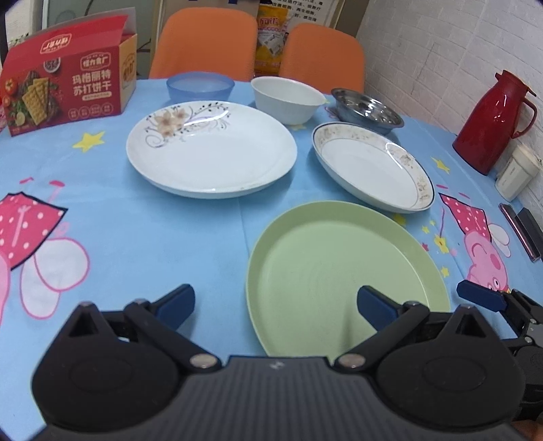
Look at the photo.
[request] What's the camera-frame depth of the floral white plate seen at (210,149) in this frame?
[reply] That's 266 millimetres.
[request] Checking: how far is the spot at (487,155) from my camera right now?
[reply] Its depth is about 466 millimetres.
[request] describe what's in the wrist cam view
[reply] A table with a blue patterned cloth holds plates, bowls, a red box and a dark red jug, with orange chairs behind and black gripper fingers in the foreground.
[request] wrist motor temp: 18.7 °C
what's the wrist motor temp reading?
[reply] 18.7 °C
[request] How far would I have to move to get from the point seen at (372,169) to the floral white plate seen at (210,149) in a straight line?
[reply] Around 212 millimetres, point to point.
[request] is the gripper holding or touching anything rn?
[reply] It isn't holding anything; the open fingers are over the near part of the green plate, and I can't tell if they touch it.
